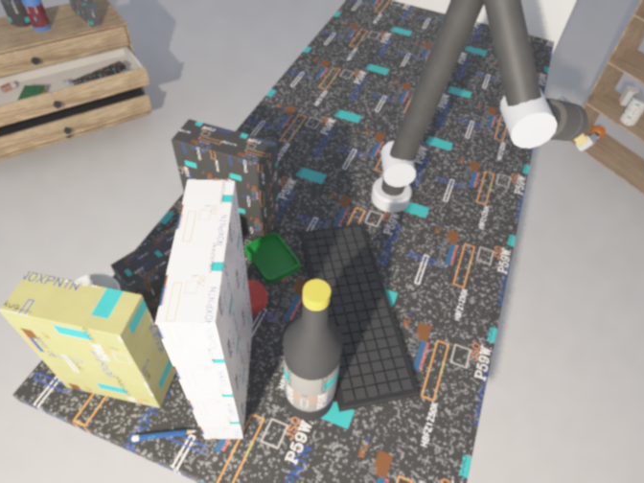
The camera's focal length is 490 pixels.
Prompt: checking depth order, the bottle at pixel (311, 356) or the pencil at pixel (162, 434) nearer the camera?
a: the bottle
b: the pencil
Response: a

Prompt: between point (459, 23) and the keyboard at pixel (359, 318) which is further from camera
a: point (459, 23)
b: the keyboard at pixel (359, 318)
Response: b

Prompt: In this photo, does point (605, 440) lie less than 80cm from the point the shot was taken from?
a: Yes
b: No
Response: b

Prompt: What depth does the camera see point (379, 312) at?
a: 85.8cm
b: 287.6cm
c: 46.8cm
d: 157.0cm
Response: a

Prompt: Tell me which of point (276, 277) and point (555, 33) sits nearer to the lens.
a: point (276, 277)
b: point (555, 33)
Response: a

Prompt: What is the distance between the camera and the box at pixel (236, 164)?
a: 314.3cm
b: 162.6cm
c: 84.2cm
Response: c

Prompt: Point (409, 34) vs point (379, 184), which is nearer the lens?
a: point (379, 184)
b: point (409, 34)
Response: a

Prompt: How long would a straight line from point (379, 184) to the keyboard at pixel (359, 318) be?
a: 31.6cm
b: 58.5cm
Response: a

